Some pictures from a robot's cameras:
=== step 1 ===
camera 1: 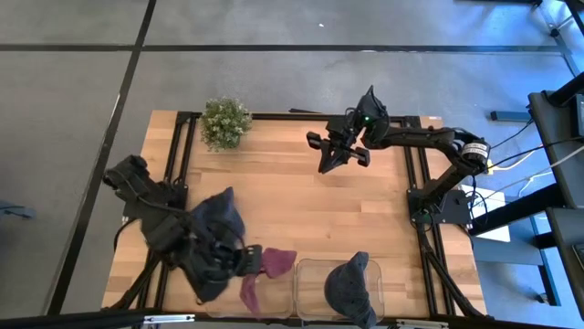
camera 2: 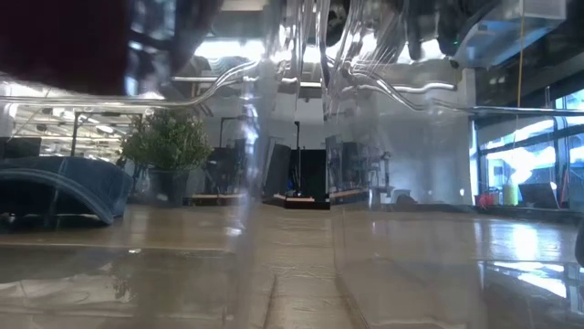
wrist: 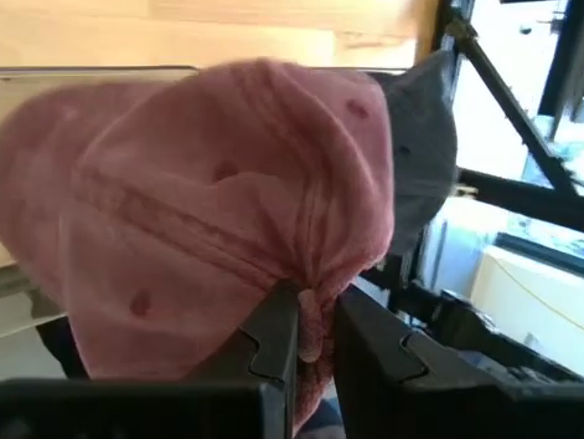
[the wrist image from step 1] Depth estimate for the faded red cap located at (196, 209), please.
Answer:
Around 12.9 cm
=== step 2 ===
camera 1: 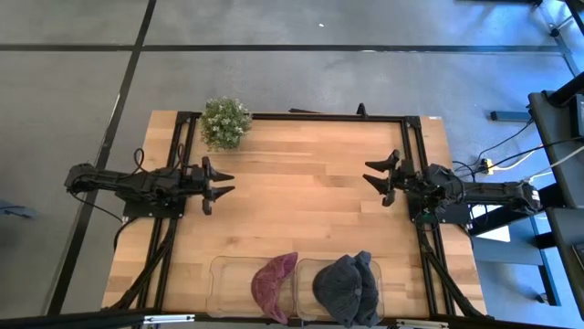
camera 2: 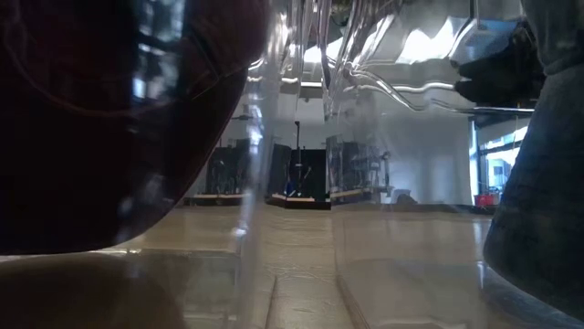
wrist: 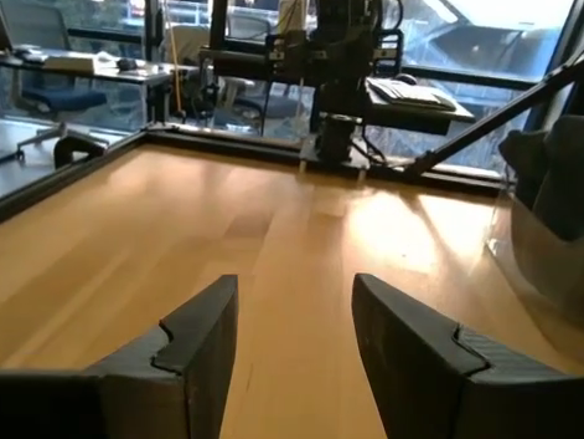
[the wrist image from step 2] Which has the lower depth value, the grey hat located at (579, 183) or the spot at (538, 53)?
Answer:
The grey hat located at (579, 183)
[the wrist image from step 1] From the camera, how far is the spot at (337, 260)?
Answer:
Around 11.0 cm
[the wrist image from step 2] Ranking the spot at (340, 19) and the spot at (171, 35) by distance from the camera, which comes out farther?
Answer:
The spot at (171, 35)
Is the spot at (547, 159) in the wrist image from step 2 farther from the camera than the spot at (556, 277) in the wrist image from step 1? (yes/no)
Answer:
No
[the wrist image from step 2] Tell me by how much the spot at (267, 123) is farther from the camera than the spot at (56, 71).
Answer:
Around 111.0 cm
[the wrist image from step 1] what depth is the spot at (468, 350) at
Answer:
Around 63.8 cm
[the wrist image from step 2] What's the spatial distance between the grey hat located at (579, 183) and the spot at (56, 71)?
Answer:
Around 218.5 cm
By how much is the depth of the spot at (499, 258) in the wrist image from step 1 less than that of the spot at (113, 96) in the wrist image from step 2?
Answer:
58.2 cm
